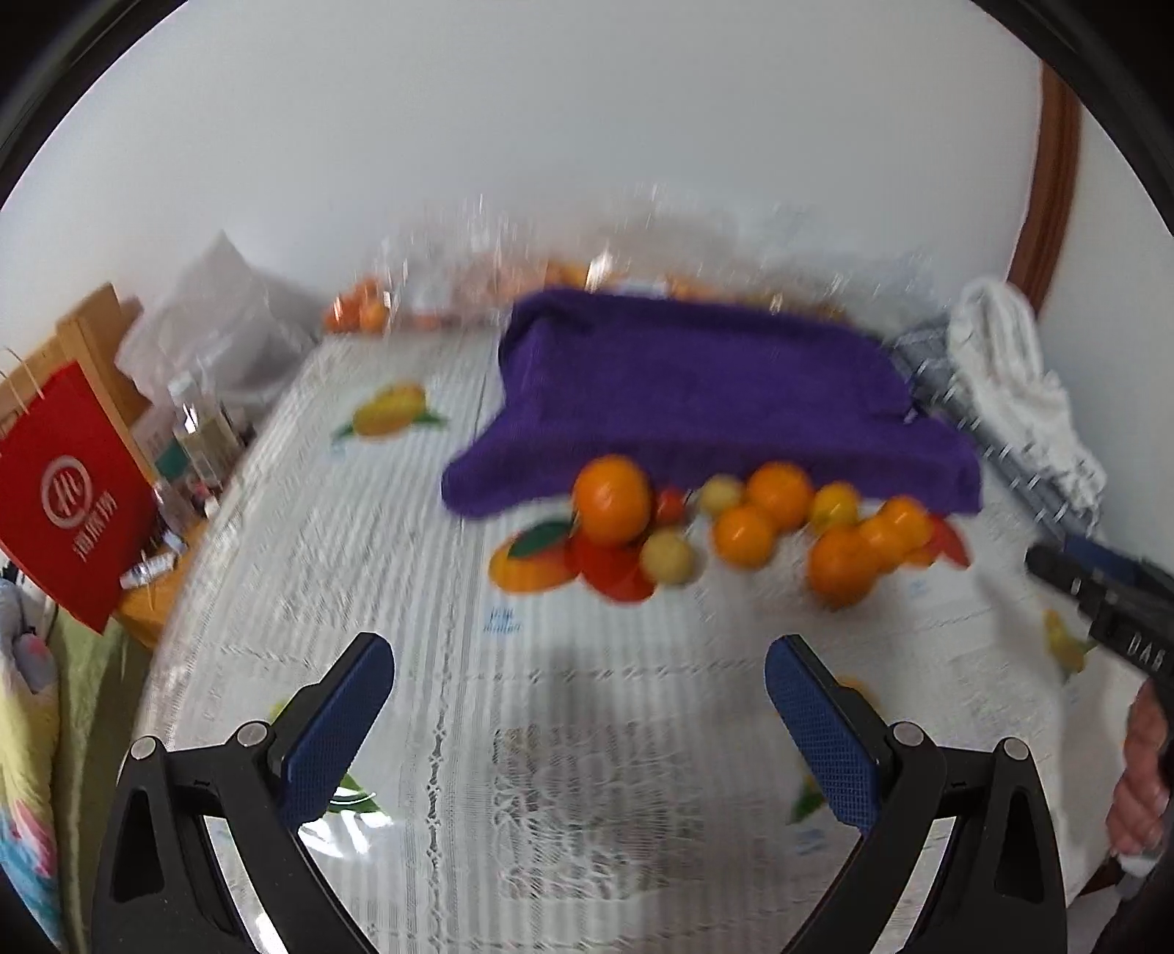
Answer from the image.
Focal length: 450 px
would the orange fruit at pixel x=613, y=494 be more than 0.9 in across Yes
How much jaw opening does the small round brownish-green fruit at pixel x=666, y=555 require? I need it in inches. About 1.1 in across.
what depth is the purple towel at
I need it in inches. Roughly 12.7 in.
